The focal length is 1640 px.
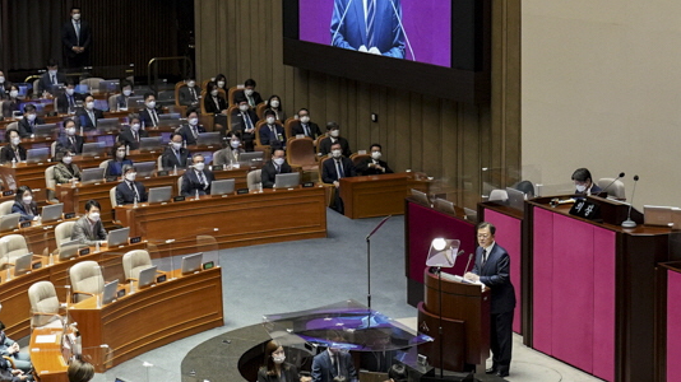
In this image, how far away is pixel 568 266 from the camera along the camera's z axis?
51.3ft

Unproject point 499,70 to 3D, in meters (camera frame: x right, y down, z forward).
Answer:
(2.02, -1.53, 21.33)

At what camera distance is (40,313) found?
1561 cm

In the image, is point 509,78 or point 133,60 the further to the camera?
point 133,60

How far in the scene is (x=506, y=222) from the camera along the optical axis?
54.7 feet

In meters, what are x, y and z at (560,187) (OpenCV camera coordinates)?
(2.22, -0.03, 16.87)

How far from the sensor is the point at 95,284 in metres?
16.5

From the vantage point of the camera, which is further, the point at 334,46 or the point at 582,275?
the point at 334,46

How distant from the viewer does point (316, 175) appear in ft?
73.2

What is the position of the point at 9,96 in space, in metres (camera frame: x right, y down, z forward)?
(-5.12, -1.48, 25.34)

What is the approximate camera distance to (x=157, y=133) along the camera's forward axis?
24119 mm

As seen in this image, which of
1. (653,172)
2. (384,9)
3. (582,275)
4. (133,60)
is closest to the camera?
(582,275)

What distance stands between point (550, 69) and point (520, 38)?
0.70 meters

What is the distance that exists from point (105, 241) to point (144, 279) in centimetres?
126

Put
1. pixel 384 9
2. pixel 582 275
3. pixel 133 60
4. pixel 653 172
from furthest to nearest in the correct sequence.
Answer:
1. pixel 133 60
2. pixel 384 9
3. pixel 653 172
4. pixel 582 275

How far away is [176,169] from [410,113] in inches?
150

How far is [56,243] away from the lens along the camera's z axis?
17460 mm

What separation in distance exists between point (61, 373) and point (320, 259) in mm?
6968

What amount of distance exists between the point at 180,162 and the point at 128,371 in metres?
6.02

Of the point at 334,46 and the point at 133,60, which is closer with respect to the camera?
the point at 334,46

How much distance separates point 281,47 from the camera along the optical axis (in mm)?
26763

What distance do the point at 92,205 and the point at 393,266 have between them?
422 cm

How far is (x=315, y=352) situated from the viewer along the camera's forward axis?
14.6 metres
